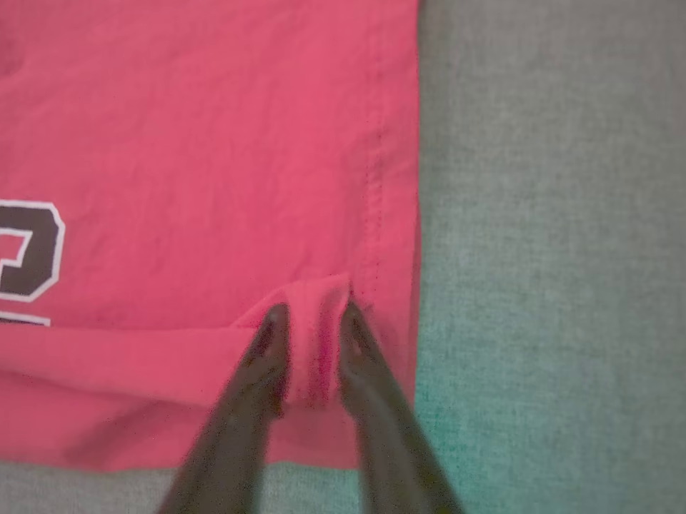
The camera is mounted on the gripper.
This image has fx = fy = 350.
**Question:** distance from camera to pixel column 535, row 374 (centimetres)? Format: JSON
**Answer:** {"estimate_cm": 12.1}

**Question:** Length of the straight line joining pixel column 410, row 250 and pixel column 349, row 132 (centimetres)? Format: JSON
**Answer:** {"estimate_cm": 4.7}

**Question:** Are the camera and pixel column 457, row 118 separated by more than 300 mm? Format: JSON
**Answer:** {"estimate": false}

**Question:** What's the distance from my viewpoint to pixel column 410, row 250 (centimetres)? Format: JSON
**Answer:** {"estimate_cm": 12.2}

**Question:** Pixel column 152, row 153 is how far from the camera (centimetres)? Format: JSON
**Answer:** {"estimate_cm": 14.2}

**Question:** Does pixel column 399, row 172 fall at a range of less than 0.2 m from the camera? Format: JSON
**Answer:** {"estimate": true}

